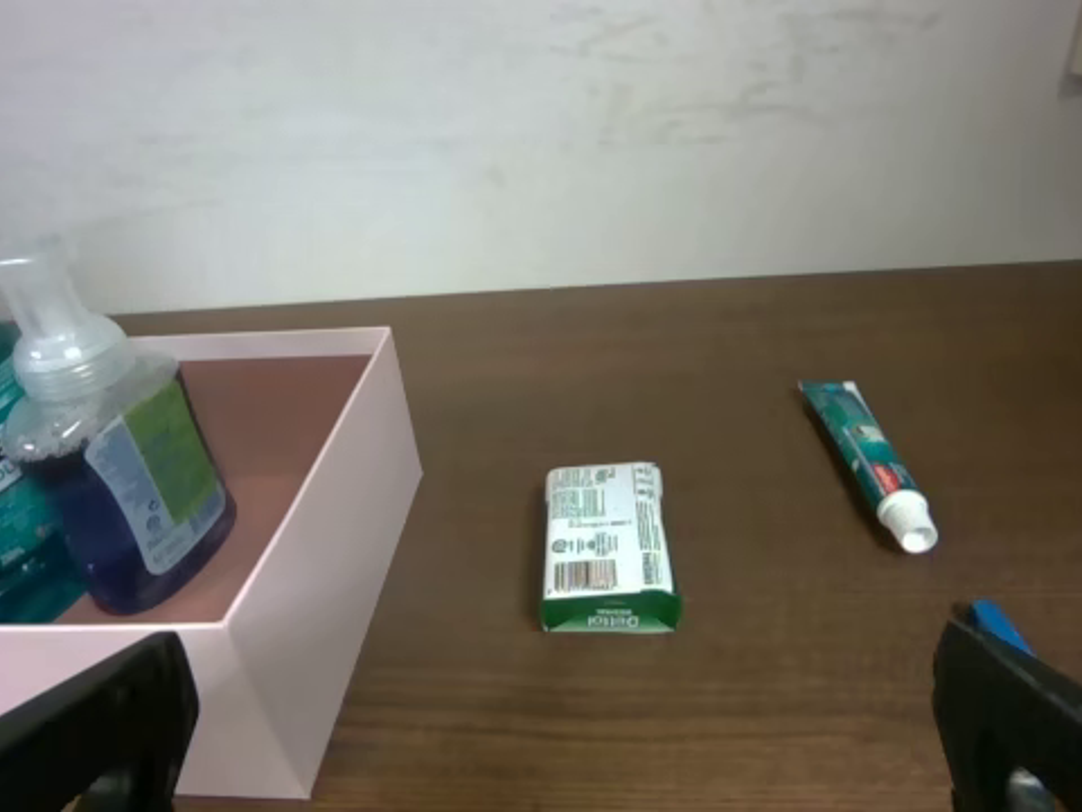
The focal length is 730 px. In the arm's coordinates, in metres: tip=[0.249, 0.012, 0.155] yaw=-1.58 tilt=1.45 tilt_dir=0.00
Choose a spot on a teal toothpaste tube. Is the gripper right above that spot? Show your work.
Teal toothpaste tube: at (832, 395)
Going straight down, the gripper lands: below the picture
Offset right in the picture ≈ 0.151 m
Offset up in the picture ≈ 0.299 m
Picture right, in the arm's axes = (cos(yaw), sin(yaw)) = (cos(-1.58), sin(-1.58)) = (-0.009, -1.000)
Picture up, in the arm's axes = (-sin(yaw), cos(yaw)) = (1.000, -0.009)
Move = offset right × picture right + offset up × picture up = 0.151 × (-0.009, -1.000) + 0.299 × (1.000, -0.009) = (0.298, -0.154) m
New position = tip + move = (0.249, 0.012) + (0.298, -0.154) = (0.547, -0.142) m
Distance to move = √(0.298² + (-0.154)²) = 0.335 m
Lined up (within 0.02 m)? 0.335 ≥ 0.02, so no
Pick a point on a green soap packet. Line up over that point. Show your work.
Green soap packet: at (607, 594)
Going straight down, the gripper lands: below the picture
Offset right in the picture ≈ 0.013 m
Offset up in the picture ≈ 0.146 m
Picture right, in the arm's axes = (cos(yaw), sin(yaw)) = (cos(-1.58), sin(-1.58)) = (-0.009, -1.000)
Picture up, in the arm's axes = (-sin(yaw), cos(yaw)) = (1.000, -0.009)
Move = offset right × picture right + offset up × picture up = 0.013 × (-0.009, -1.000) + 0.146 × (1.000, -0.009) = (0.146, -0.014) m
New position = tip + move = (0.249, 0.012) + (0.146, -0.014) = (0.395, -0.002) m
Distance to move = √(0.146² + (-0.014)²) = 0.147 m
Lined up to begin with (within 0.02 m)? 0.147 ≥ 0.02, so no
